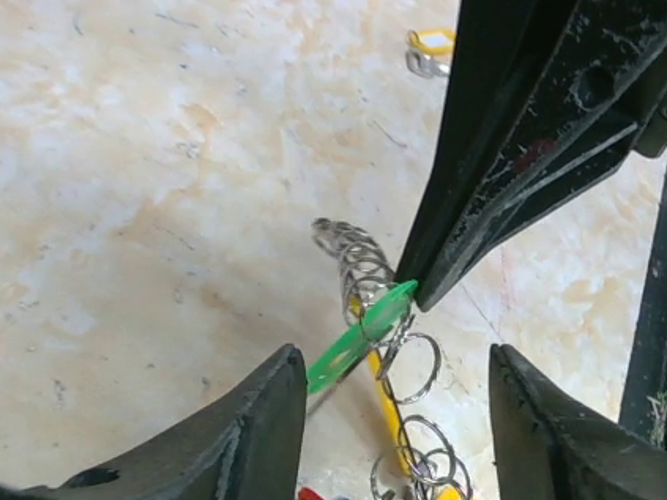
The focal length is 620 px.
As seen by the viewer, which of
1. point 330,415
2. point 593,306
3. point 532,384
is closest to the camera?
point 532,384

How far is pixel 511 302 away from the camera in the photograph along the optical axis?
0.335m

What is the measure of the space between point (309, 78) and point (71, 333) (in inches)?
8.43

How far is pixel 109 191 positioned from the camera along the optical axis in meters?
0.297

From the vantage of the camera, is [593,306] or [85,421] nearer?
[85,421]

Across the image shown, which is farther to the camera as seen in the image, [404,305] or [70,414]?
[70,414]

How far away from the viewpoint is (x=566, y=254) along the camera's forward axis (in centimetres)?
37.1

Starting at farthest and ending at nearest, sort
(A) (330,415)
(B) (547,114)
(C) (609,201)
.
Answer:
(C) (609,201)
(A) (330,415)
(B) (547,114)

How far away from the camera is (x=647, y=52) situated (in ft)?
0.375

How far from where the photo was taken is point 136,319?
0.265 m

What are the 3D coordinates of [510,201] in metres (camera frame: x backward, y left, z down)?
(-0.149, -0.044, -0.012)

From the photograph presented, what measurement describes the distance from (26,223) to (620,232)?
0.348m

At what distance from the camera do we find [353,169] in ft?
1.165

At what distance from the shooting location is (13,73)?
31.9cm

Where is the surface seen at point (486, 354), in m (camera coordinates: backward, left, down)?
(-0.308, -0.079, 0.053)

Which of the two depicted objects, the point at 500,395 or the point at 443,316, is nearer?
the point at 500,395

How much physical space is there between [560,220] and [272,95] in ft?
0.643

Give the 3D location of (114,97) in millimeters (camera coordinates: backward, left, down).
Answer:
(-331, 111, -78)

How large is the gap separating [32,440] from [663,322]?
0.365 m

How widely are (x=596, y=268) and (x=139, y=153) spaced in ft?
0.893

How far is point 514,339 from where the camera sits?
320mm

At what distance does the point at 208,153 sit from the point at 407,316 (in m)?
0.190

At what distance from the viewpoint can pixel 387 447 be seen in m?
0.264
